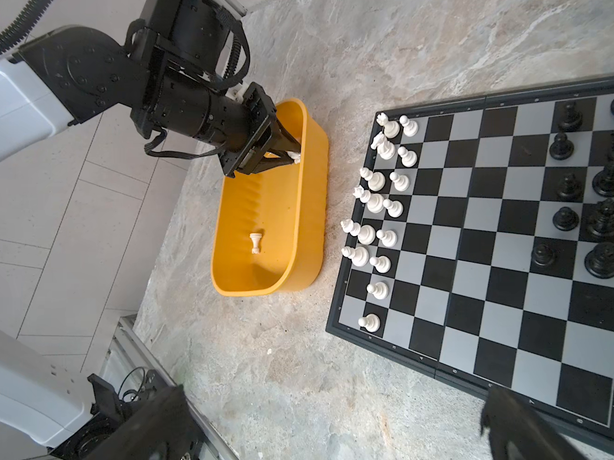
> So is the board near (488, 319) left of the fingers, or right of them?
right
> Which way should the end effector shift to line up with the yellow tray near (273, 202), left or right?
left
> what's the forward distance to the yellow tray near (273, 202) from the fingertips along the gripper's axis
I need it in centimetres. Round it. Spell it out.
thirty-nine centimetres
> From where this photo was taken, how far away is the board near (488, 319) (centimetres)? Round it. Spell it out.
twenty-six centimetres
